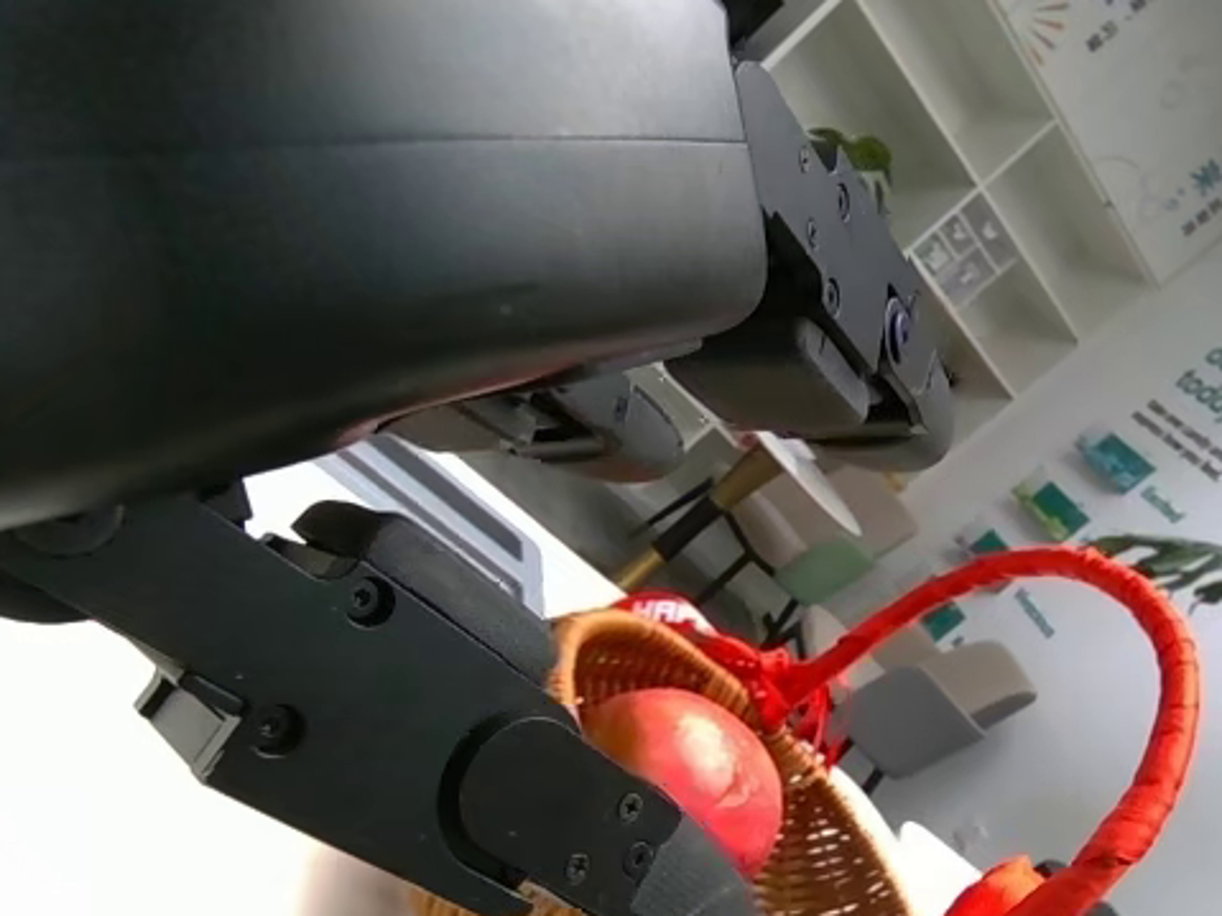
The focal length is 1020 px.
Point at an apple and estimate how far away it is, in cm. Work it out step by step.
Position in the image: (674, 736)
Endpoints: (623, 694), (777, 827)
Span in the image = √((777 - 623)² + (827 - 694)²) = 203 px
Physical span ≈ 6.1 cm
Depth = focal length · physical span / span in the image = 1020 · 6.1 / 203 = 30.7 cm
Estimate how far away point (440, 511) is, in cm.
50.1
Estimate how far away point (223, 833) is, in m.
0.255
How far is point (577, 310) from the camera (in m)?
0.077
